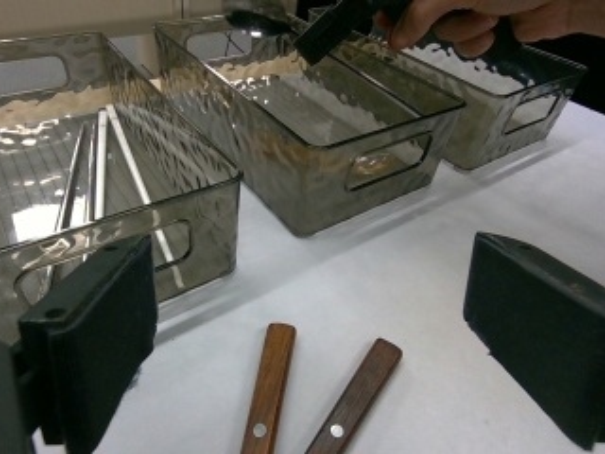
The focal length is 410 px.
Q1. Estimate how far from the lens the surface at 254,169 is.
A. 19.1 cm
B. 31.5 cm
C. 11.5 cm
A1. B

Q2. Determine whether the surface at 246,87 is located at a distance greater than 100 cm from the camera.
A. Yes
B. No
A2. B

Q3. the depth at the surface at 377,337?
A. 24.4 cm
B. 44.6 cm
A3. A

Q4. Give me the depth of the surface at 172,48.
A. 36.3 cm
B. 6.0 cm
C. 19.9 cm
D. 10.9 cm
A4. A

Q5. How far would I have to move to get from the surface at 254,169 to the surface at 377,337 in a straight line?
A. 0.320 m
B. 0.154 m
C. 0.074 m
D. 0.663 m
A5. B

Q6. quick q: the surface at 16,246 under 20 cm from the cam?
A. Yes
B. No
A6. A

